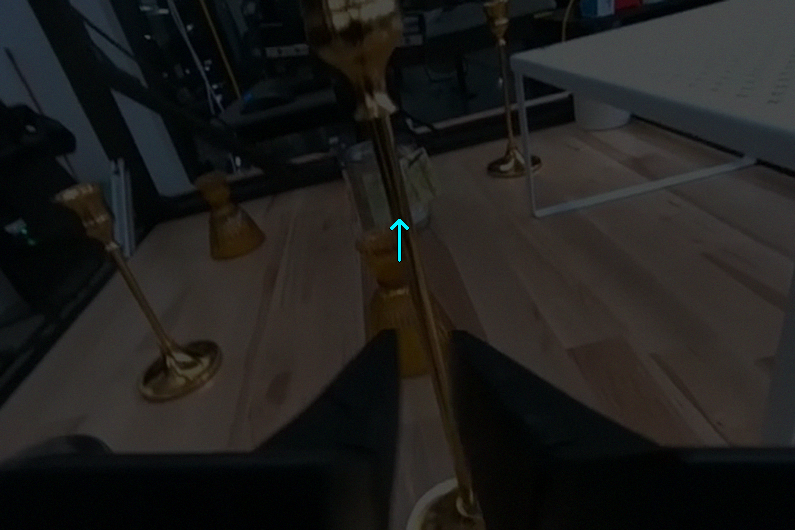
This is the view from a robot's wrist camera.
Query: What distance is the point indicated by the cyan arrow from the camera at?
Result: The point indicated by the cyan arrow sits about 13.8 centimetres away.
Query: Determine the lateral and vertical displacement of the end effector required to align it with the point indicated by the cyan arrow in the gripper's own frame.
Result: 0.6 centimetres left and 2.0 centimetres up to line up with the point indicated by the cyan arrow.
